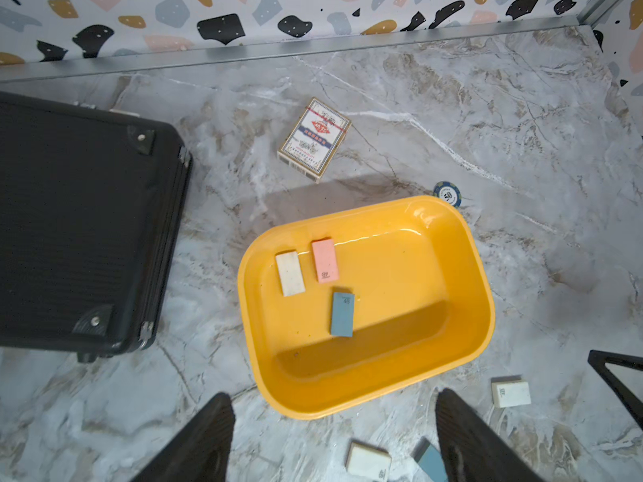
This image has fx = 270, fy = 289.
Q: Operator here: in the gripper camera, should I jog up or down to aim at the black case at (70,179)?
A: up
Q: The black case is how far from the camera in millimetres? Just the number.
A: 237
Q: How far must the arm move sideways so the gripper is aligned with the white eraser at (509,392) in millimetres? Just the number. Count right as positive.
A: +206
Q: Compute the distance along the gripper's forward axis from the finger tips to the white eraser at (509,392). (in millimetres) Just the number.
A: 152
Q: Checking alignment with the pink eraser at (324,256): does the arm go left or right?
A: left
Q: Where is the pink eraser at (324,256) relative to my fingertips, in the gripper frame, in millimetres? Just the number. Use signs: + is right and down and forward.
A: -12, +57, +208
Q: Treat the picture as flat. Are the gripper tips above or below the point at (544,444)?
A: above
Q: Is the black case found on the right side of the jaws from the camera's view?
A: no
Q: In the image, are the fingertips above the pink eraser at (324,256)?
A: no
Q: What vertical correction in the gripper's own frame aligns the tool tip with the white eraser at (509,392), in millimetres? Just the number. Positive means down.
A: +197
